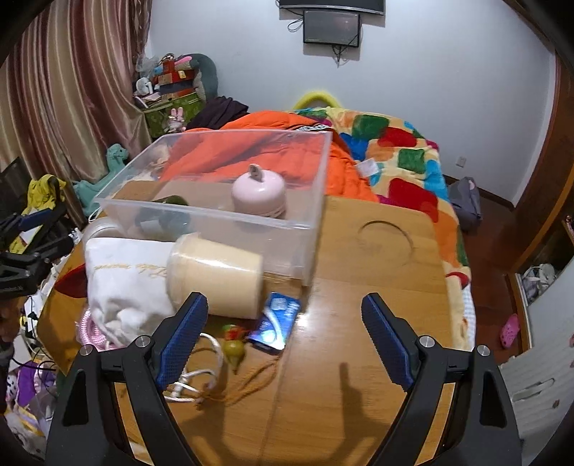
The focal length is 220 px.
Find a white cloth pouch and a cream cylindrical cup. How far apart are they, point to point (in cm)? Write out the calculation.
White cloth pouch: pixel (125, 280), depth ≈ 12.5 cm
Cream cylindrical cup: pixel (219, 274), depth ≈ 14.4 cm
Gap in the image plane ≈ 6.7 cm
Depth gap = 14.4 - 12.5 = 1.9 cm
Total distance = √(gap in the image plane² + depth gap²) = √(6.7² + 1.9²) = 7.0 cm
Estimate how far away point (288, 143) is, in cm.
25.5
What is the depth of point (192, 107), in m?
1.44
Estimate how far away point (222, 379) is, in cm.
14.3
